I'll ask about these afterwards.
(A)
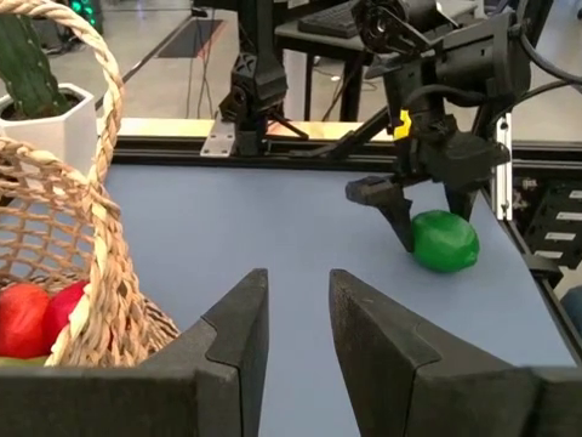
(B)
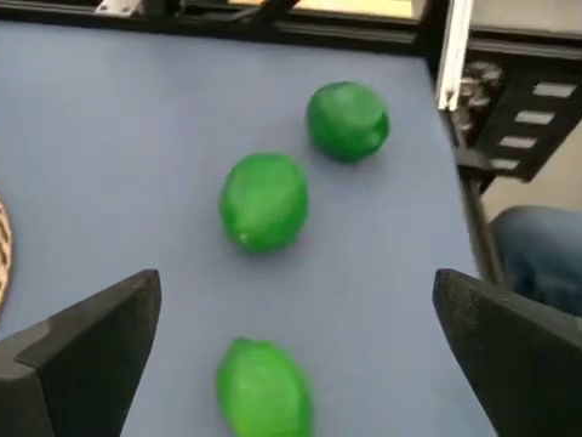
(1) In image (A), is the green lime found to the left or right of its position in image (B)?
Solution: Right.
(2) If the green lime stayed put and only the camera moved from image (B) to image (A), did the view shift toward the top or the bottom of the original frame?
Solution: The top.
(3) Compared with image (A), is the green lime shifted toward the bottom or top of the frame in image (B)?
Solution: Top.
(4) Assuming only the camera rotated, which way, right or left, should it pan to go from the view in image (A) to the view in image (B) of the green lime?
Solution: Right.
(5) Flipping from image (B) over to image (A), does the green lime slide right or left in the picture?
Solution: Right.
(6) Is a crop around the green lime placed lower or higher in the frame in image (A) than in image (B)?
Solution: Lower.
